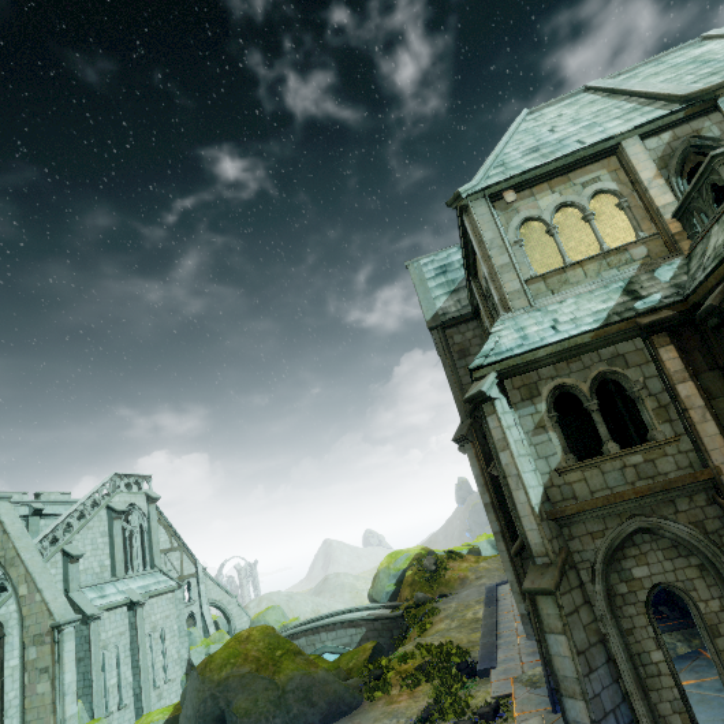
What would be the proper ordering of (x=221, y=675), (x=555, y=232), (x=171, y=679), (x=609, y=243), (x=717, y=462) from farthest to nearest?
(x=171, y=679), (x=609, y=243), (x=221, y=675), (x=555, y=232), (x=717, y=462)

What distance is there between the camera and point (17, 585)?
1827 cm

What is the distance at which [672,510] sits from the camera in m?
8.70

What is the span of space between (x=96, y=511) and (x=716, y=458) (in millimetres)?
30466

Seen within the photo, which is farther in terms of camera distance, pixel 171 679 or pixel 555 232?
pixel 171 679

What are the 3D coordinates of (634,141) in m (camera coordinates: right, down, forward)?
(7.62, -6.12, 12.21)

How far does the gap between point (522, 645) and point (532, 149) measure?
1807 centimetres

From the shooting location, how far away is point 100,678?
21.9 m

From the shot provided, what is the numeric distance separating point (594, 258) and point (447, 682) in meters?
14.8

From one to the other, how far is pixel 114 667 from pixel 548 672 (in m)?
23.7

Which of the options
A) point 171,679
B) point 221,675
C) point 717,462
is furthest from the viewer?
point 171,679

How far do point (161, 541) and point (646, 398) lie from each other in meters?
37.0

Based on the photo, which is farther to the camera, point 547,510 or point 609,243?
point 609,243

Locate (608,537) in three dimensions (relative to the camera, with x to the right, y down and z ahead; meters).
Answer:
(5.24, 3.72, 8.92)

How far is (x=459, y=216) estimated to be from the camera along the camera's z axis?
13.7 m

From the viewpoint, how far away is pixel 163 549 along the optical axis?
1384 inches

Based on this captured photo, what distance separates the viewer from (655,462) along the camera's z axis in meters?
9.05

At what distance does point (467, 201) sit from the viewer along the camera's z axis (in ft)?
43.2

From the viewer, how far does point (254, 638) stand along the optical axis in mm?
17953

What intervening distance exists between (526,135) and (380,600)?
33.9 meters

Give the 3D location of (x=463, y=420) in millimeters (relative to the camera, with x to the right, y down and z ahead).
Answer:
(4823, 2743, 20225)

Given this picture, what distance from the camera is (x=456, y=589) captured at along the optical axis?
31439 mm

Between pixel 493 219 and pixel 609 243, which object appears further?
pixel 609 243
